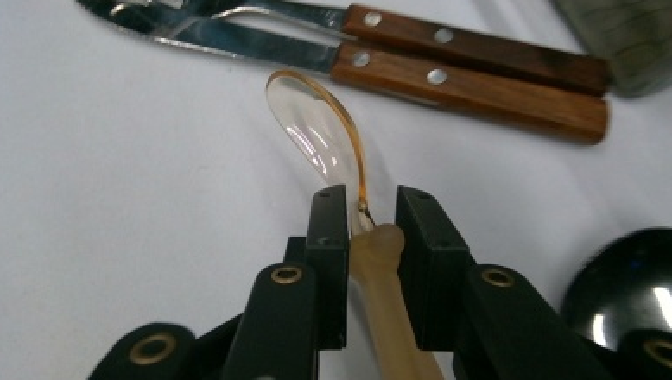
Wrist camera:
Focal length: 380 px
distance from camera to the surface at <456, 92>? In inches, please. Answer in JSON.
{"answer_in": 5.1}
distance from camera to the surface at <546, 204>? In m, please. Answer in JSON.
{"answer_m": 0.127}
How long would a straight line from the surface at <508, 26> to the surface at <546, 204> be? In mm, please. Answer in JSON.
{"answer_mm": 73}
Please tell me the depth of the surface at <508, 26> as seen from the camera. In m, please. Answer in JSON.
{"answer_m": 0.149}
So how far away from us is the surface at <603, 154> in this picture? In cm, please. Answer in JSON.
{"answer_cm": 13.5}
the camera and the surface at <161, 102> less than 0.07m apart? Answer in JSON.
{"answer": false}
